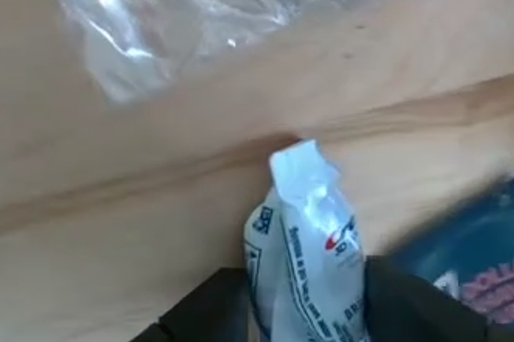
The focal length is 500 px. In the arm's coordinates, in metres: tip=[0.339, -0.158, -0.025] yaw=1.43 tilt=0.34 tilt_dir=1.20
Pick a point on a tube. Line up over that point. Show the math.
Tube: at (311, 321)
Going straight down, the gripper lands at: (298, 273)
Gap right in the picture ≈ -0.003 m
Gap up in the picture ≈ -0.002 m
Picture right, in the arm's axes = (cos(yaw), sin(yaw)) = (cos(1.43), sin(1.43)) = (0.140, 0.990)
Picture up, in the arm's axes = (-sin(yaw), cos(yaw)) = (-0.990, 0.140)
Move = gap right · picture right + gap up · picture up = -0.003 · (0.140, 0.990) + (-0.002) · (-0.990, 0.140) = (0.002, -0.003) m
New position = tip + move = (0.339, -0.158) + (0.002, -0.003) = (0.341, -0.161) m
Distance to move = √(0.002² + (-0.003)²) = 0.004 m
Lined up before the move (within 0.02 m)? 0.004 < 0.02, so yes
